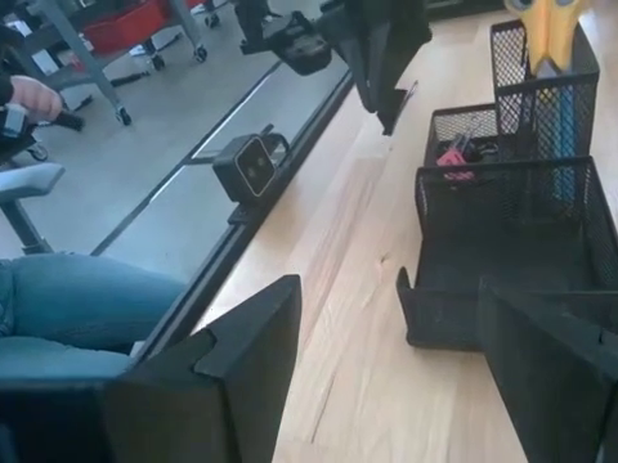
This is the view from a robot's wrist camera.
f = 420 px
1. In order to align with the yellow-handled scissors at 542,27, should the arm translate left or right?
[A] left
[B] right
B
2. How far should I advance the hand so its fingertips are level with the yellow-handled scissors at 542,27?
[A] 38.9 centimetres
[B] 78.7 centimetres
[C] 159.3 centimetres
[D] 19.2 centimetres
D
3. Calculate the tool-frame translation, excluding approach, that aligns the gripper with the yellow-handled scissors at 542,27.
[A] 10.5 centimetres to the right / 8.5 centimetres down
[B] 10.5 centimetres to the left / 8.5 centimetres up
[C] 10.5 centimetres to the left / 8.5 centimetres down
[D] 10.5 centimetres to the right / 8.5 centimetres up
D
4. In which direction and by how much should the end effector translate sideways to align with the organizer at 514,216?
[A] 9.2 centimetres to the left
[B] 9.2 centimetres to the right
B
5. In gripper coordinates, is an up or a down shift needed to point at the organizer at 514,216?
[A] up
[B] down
B
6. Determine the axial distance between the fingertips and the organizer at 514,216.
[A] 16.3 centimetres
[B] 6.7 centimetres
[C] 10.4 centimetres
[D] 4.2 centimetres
A
